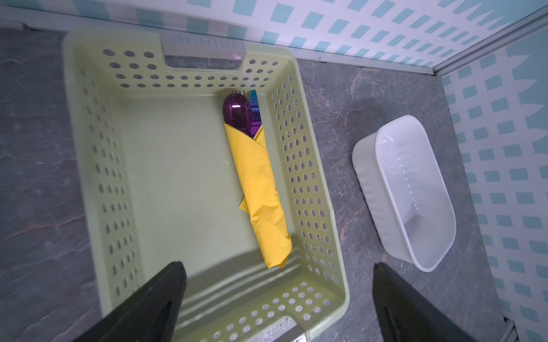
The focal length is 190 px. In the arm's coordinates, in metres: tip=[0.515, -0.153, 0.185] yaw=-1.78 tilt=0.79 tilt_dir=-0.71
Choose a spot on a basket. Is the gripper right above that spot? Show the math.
Basket: pixel (162, 189)
Where the gripper would land: (218, 235)
Offset right in the picture: about -0.065 m
Offset up in the picture: about 0.053 m
Picture right, in the arm's axes = (cos(yaw), sin(yaw)) = (cos(-1.78), sin(-1.78)) = (-0.208, -0.978)
Picture up, in the arm's axes = (-sin(yaw), cos(yaw)) = (0.978, -0.208)
Move = offset right * picture right + offset up * picture up = -0.065 * (-0.208, -0.978) + 0.053 * (0.978, -0.208) = (0.065, 0.053) m
Target = tip + move = (0.515, -0.153) + (0.065, 0.053) = (0.580, -0.100) m
Length of the move = sqrt(0.065^2 + 0.053^2) = 0.084 m
Lined up (within 0.02 m)? 0.084 >= 0.02, so no
